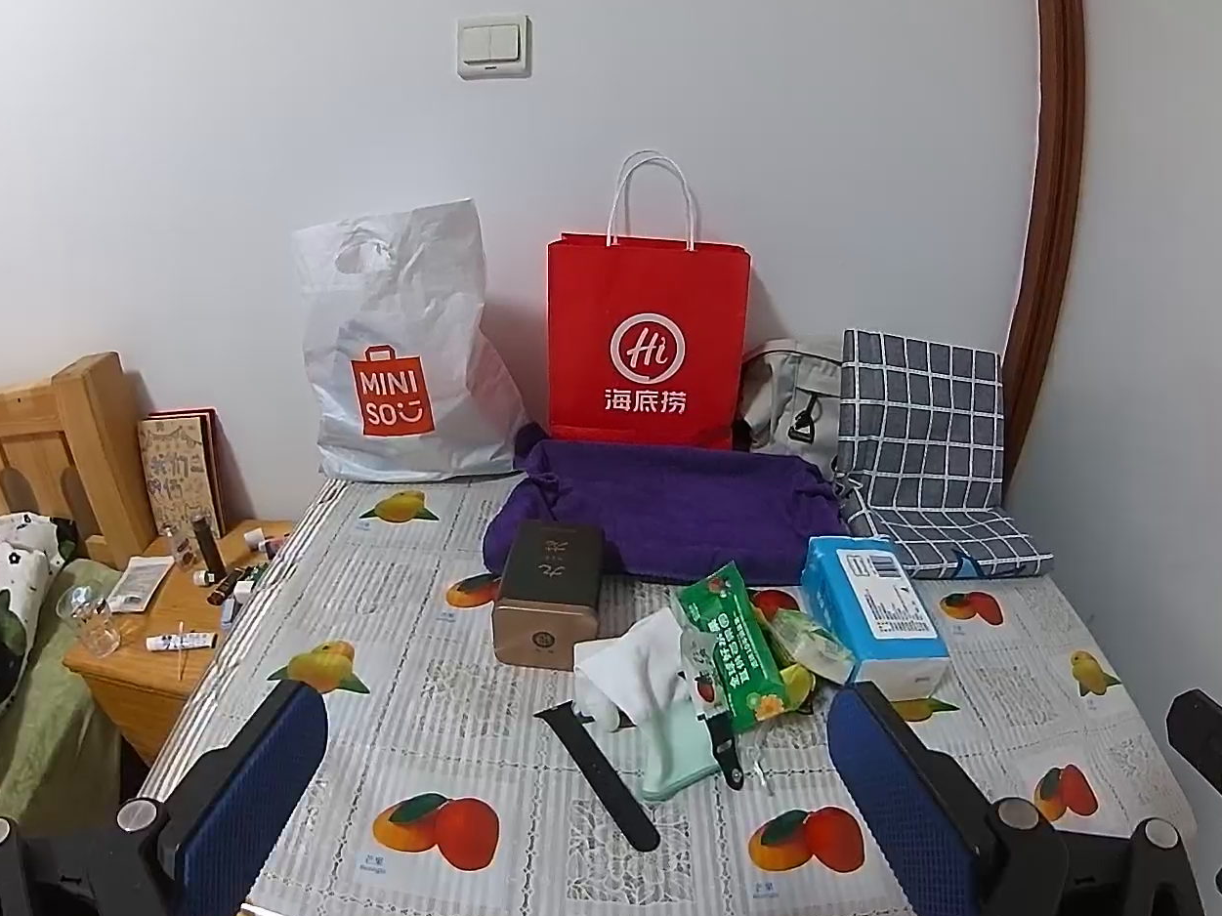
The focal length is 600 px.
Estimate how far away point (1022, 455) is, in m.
0.782
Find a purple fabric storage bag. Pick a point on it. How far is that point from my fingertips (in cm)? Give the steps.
Where the fingertips would meet: pixel (578, 671), depth ≈ 13.1 cm
Purple fabric storage bag: pixel (673, 512), depth ≈ 66.4 cm
Ahead = object depth - fingertip depth = 66.4 - 13.1 = 53.3 cm
Right of the fingertips ≈ 10.5 cm
Down from the fingertips ≈ -3.8 cm
Total distance = √(ahead² + right² + down²) = √(53.3² + 10.5² + (-3.8)²) = 54.5 cm
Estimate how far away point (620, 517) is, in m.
0.654
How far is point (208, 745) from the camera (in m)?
0.377
